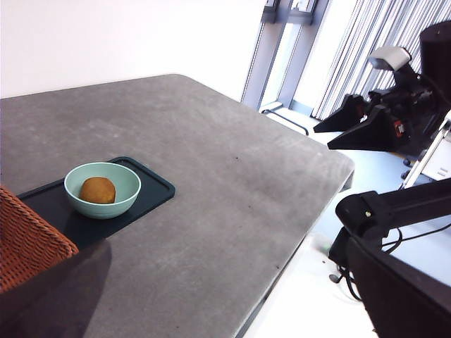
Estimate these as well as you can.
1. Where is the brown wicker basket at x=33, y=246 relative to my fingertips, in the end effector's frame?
27.1 centimetres to the left, then 18.2 centimetres down, then 27.1 centimetres forward
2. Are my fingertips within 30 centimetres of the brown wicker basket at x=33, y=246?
no
